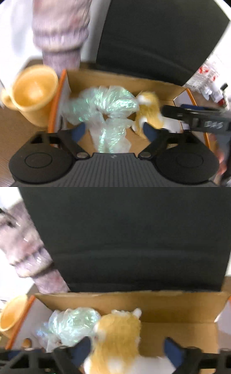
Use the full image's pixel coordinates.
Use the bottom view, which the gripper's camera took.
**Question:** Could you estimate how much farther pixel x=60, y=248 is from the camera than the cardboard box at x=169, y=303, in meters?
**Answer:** 0.031 m

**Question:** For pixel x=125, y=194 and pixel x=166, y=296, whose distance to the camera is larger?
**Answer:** pixel x=166, y=296

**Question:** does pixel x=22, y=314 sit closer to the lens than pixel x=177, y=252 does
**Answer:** no

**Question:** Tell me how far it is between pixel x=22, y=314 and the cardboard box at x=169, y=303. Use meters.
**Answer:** 0.243 m

